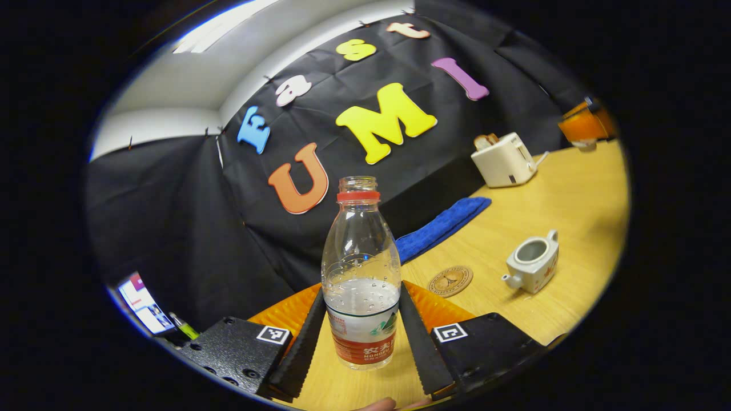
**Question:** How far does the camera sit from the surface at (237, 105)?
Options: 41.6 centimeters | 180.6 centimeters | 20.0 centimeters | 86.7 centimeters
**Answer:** 86.7 centimeters

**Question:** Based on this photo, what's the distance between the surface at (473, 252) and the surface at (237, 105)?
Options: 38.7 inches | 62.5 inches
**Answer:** 62.5 inches

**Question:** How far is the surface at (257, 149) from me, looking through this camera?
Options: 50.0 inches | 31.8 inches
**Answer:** 31.8 inches

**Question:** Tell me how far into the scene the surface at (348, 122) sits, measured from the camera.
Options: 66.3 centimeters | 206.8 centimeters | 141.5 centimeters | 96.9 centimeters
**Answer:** 66.3 centimeters

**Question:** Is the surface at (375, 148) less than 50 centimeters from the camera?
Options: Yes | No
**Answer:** No

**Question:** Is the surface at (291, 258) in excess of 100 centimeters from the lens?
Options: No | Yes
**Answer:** No

